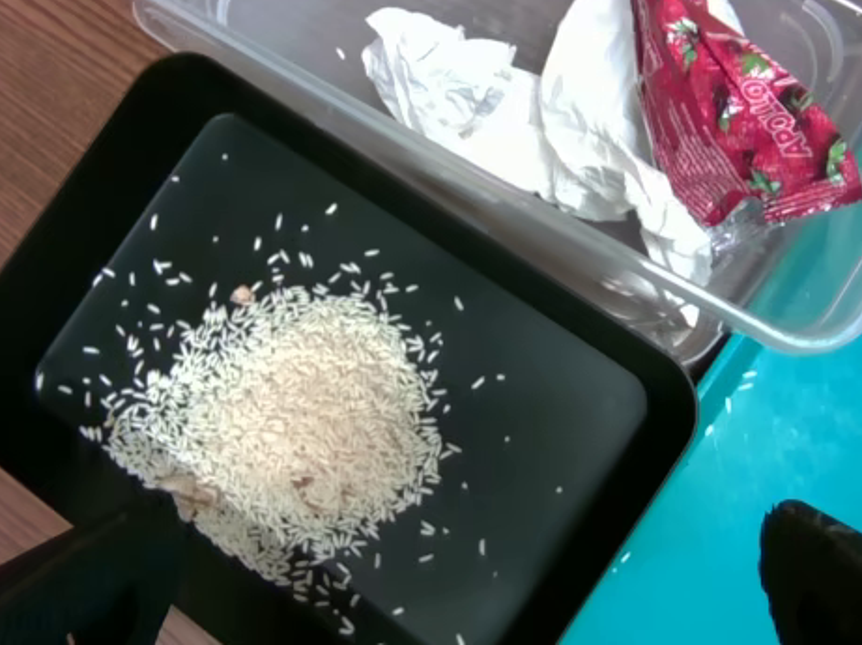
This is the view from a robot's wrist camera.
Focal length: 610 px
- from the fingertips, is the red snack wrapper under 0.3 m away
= Yes.
